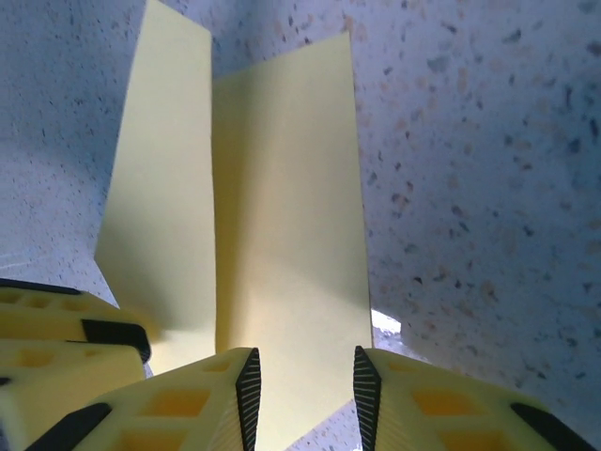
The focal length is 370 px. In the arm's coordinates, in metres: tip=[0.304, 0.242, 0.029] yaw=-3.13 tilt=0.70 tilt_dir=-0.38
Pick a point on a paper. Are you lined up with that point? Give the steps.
Paper: at (293, 293)
Spot straight below the gripper: (353, 331)
Offset right in the picture: about -0.023 m
Offset up in the picture: about 0.006 m
Picture right, in the arm's axes = (cos(yaw), sin(yaw)) = (cos(-3.13), sin(-3.13)) = (-1.000, -0.012)
Picture up, in the arm's axes = (-sin(yaw), cos(yaw)) = (0.012, -1.000)
Move = offset right * picture right + offset up * picture up = -0.023 * (-1.000, -0.012) + 0.006 * (0.012, -1.000) = (0.023, -0.006) m
Goal = tip + move = (0.304, 0.242) + (0.023, -0.006) = (0.327, 0.236) m
Distance to move = sqrt(0.023^2 + (-0.006)^2) = 0.024 m
Lined up (within 0.02 m)? 0.024 >= 0.02, so no
